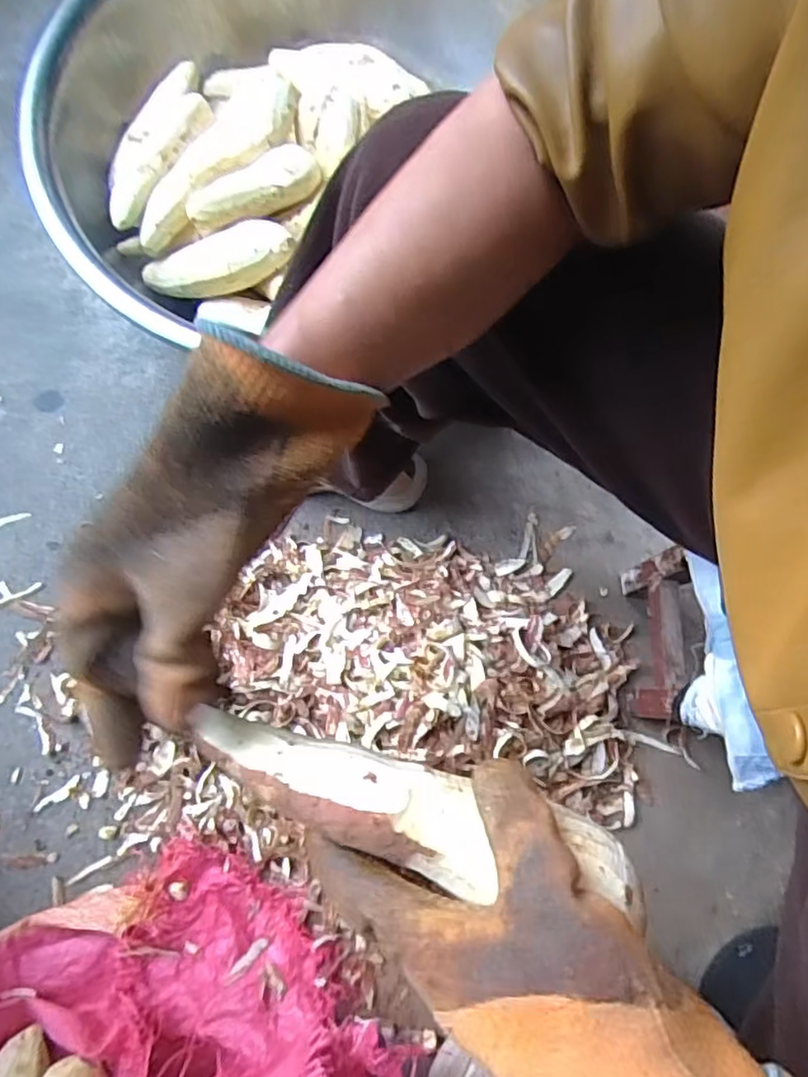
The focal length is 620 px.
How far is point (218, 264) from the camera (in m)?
0.712
